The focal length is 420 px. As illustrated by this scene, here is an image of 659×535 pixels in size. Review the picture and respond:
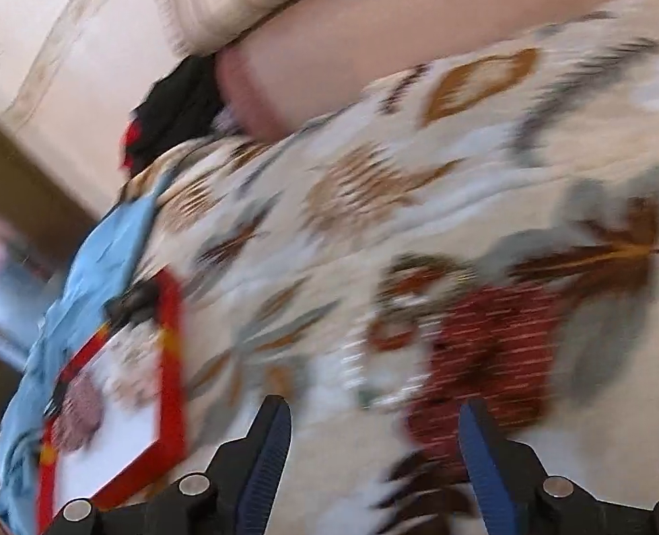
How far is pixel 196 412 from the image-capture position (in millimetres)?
311

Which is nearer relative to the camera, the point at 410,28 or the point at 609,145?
the point at 609,145

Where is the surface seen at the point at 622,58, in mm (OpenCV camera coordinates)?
(254, -197, 267)

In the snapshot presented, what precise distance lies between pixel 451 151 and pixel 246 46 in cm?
44.4

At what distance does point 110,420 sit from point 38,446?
212 millimetres

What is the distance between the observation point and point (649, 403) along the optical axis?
12.9 centimetres

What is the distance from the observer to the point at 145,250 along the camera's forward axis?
65.4 centimetres

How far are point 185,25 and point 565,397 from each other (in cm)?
67.7

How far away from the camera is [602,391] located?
148 mm

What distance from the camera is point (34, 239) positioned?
1090mm

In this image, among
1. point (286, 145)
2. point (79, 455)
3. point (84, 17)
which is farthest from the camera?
point (84, 17)

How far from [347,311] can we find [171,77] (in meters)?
0.807

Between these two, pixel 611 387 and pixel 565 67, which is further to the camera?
pixel 565 67

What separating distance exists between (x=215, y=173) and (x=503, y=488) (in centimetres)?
68.1

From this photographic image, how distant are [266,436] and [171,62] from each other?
3.421 feet

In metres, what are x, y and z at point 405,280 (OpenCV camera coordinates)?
(0.049, 0.009, 0.264)

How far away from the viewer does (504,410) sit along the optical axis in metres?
0.151

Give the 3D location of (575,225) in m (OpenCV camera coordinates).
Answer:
(0.143, -0.027, 0.211)

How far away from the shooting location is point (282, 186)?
47.9 centimetres

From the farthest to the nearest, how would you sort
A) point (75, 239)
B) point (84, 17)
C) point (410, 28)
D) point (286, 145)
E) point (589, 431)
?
1. point (75, 239)
2. point (84, 17)
3. point (286, 145)
4. point (410, 28)
5. point (589, 431)

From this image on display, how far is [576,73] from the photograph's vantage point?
293 millimetres

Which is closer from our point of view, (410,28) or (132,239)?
(410,28)

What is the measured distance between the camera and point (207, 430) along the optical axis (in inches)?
11.39
